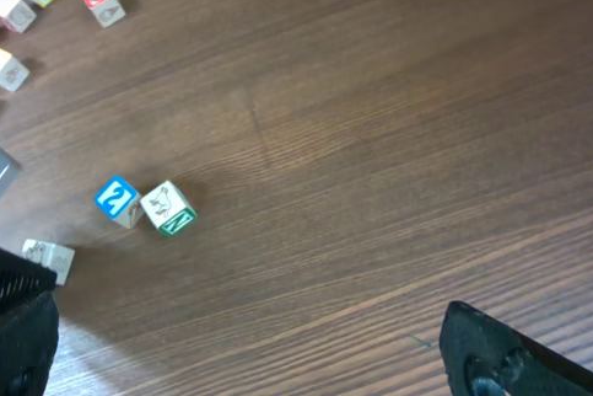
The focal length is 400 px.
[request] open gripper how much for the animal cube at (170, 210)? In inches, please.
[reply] Around 1.2 inches, I'd say.
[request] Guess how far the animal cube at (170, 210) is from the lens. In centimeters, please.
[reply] The camera is 31.4 centimeters from the animal cube at (170, 210).
